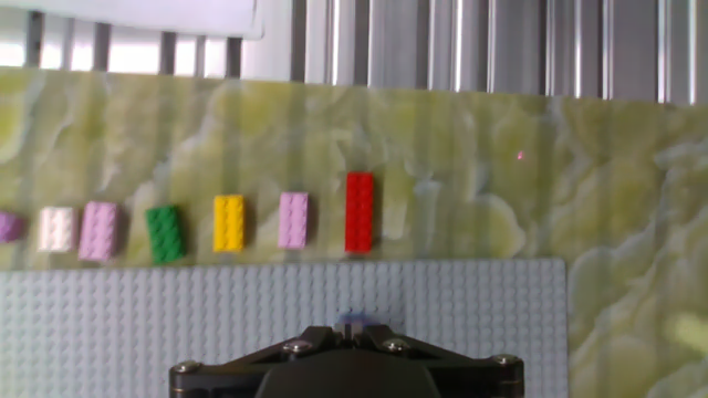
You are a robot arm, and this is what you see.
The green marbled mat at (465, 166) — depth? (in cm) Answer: 31 centimeters.
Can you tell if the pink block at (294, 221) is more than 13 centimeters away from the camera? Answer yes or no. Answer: yes
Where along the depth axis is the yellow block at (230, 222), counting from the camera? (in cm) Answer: Somewhere near 29 centimeters.
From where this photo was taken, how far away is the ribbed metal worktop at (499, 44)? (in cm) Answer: The ribbed metal worktop at (499, 44) sits about 32 centimeters away.
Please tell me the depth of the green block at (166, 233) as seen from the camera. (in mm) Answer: 290 millimeters, roughly.
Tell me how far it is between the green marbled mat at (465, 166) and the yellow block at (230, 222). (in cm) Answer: 15 centimeters or so.
